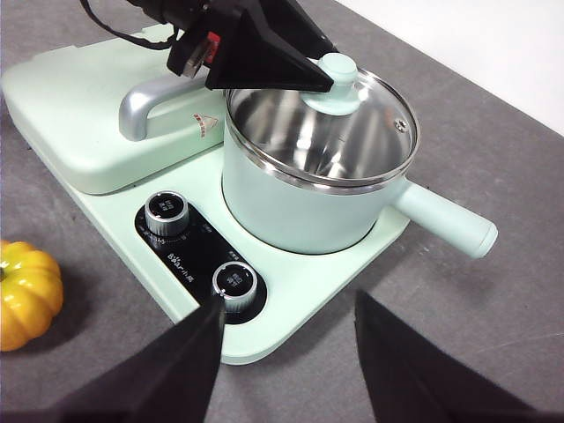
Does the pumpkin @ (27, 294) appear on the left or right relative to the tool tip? Left
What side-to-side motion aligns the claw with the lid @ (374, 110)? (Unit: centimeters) Right 7.3 centimeters
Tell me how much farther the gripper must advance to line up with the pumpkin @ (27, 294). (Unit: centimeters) 13.8 centimeters
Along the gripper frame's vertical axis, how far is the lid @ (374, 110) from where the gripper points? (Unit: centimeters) Up 2.9 centimeters
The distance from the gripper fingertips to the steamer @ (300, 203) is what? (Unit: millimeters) 166 millimeters
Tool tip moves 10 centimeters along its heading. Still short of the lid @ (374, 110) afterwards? Yes
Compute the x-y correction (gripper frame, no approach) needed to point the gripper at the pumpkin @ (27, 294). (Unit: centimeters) Left 18.6 centimeters; down 8.6 centimeters
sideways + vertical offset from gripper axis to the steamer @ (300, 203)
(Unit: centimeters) Right 0.7 centimeters; down 2.6 centimeters
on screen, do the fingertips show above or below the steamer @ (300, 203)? Below
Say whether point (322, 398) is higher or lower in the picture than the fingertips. Lower
